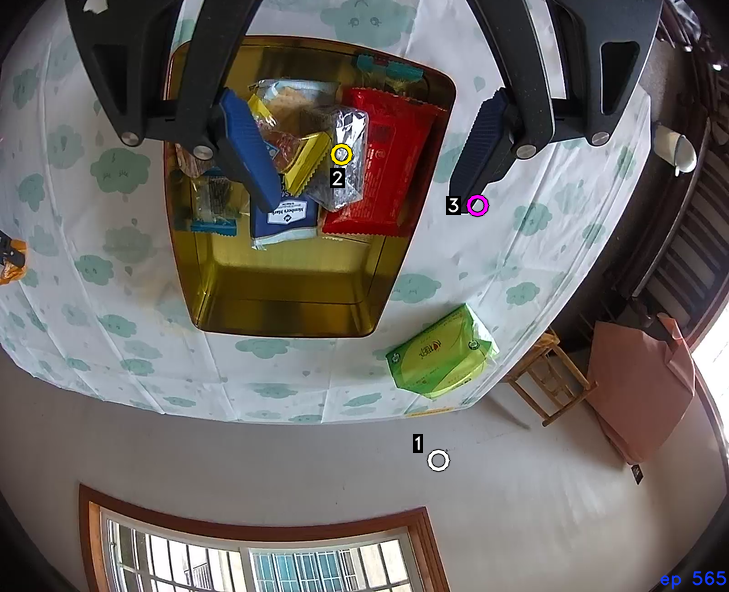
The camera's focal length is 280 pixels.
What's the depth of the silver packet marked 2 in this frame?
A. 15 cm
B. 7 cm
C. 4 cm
A

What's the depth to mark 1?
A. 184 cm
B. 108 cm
B

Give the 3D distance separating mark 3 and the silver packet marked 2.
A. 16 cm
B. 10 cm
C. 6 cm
A

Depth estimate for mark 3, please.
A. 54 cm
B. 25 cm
B

